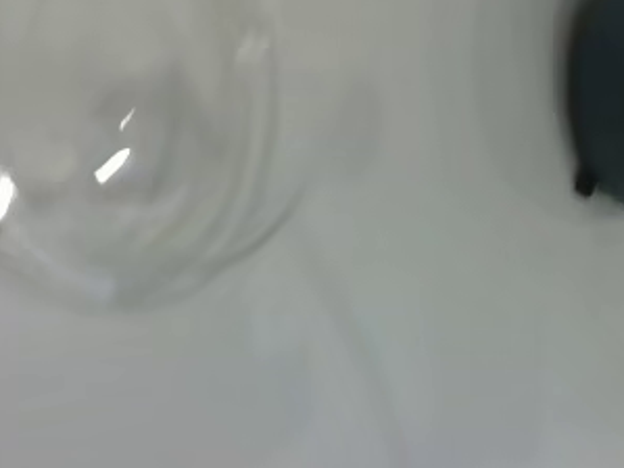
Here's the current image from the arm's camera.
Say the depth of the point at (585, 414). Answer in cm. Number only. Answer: 44.4
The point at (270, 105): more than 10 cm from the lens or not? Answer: yes
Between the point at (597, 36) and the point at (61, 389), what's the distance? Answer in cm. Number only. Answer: 23.7
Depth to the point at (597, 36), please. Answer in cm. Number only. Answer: 41.9
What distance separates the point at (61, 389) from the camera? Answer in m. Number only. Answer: 0.256
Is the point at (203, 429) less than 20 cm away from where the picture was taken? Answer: no
